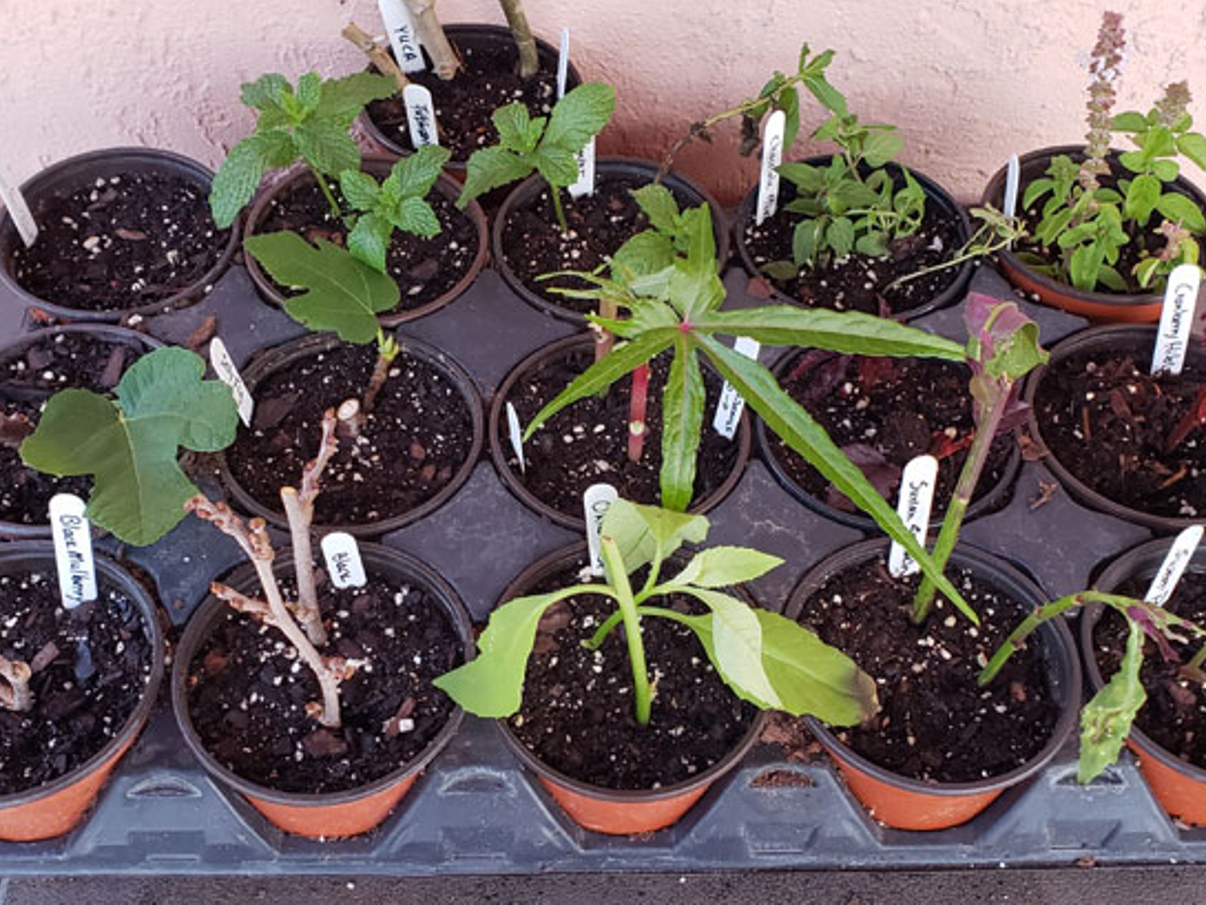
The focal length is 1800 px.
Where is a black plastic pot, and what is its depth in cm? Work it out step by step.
Pixel: (326, 804)
Opposite edges: (271, 819), (392, 547)
Span in the image = √((392 - 271)² + (819 - 547)²) = 298 px
Actual span ≈ 11.4 cm
Distance = focal length · actual span / span in the image = 1800 · 11.4 / 298 = 68.9 cm
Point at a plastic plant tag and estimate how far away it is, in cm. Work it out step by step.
Pixel: (915, 510)
Opposite edges: (899, 576), (926, 454)
Span in the image = √((926 - 899)² + (576 - 454)²) = 125 px
Actual span ≈ 4.8 cm
Distance = focal length · actual span / span in the image = 1800 · 4.8 / 125 = 69.1 cm
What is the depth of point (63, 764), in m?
0.687
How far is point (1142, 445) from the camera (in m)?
0.786
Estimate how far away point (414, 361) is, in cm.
80.8
